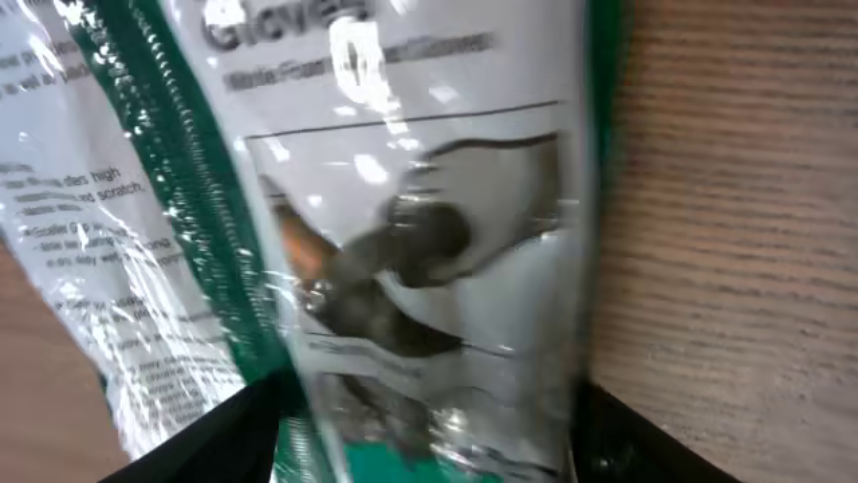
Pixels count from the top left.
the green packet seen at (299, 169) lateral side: left
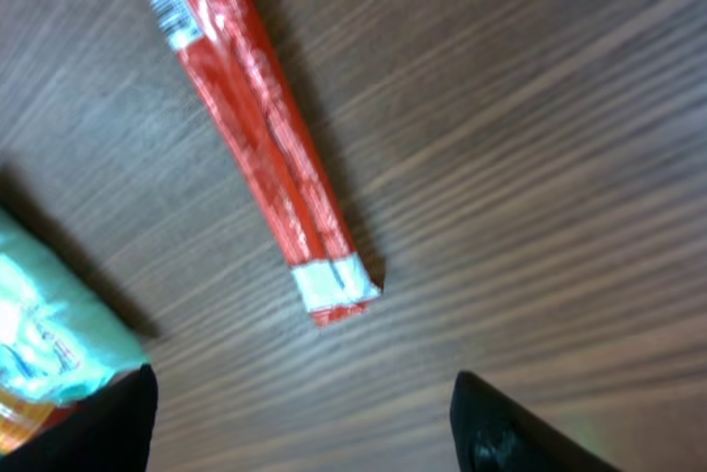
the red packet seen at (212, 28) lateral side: left
